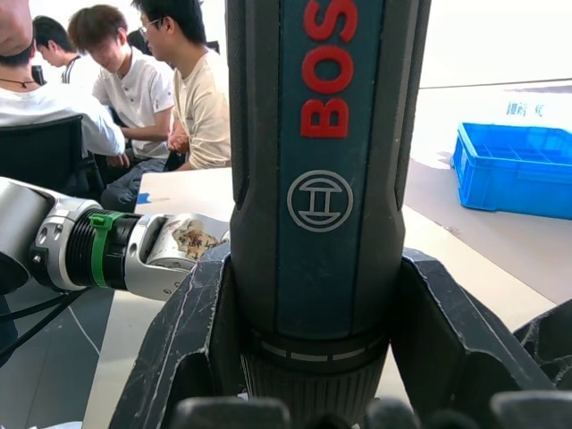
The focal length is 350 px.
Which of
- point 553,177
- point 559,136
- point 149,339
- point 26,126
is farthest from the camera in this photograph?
point 26,126

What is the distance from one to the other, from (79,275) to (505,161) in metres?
0.511

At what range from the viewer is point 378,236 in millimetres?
63

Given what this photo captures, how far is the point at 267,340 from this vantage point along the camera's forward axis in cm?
7.4

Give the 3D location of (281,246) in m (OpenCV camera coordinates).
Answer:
(-0.001, 0.006, 0.064)

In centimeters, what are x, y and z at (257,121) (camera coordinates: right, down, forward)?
(-0.5, -1.6, 5.9)

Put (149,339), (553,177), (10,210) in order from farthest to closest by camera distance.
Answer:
(553,177), (10,210), (149,339)

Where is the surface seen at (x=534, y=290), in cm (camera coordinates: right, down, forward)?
(23.9, 7.3, 33.2)

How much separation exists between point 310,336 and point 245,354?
0.021 meters

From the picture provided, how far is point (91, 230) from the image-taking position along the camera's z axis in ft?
0.776

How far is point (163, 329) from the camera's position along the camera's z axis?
0.199 feet

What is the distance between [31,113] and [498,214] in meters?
1.224

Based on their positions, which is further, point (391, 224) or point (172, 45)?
point (172, 45)

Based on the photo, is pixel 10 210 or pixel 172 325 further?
pixel 10 210

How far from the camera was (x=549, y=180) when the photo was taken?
45.9 centimetres

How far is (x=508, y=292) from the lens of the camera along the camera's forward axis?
0.323 meters

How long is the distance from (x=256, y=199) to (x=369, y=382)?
5.2cm

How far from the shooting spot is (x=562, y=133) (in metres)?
0.613

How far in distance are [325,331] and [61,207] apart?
0.241m

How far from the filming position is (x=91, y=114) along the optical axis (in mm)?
1154

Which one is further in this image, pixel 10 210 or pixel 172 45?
pixel 172 45

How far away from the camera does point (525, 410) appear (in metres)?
0.046

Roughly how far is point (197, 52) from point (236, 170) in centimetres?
113.9
